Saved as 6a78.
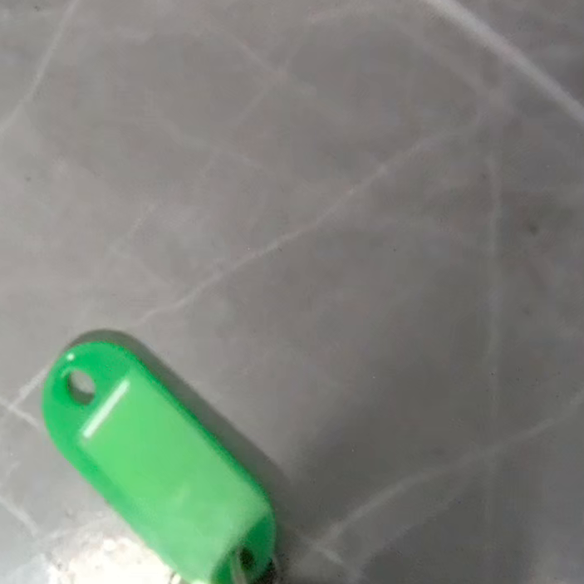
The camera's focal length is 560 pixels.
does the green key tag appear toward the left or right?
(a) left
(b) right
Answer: a
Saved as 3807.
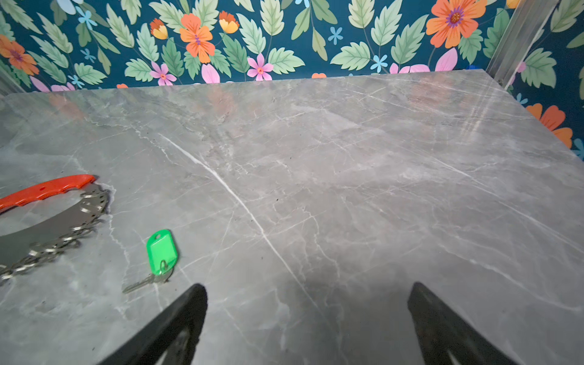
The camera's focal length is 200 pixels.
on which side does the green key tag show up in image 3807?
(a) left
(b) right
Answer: a
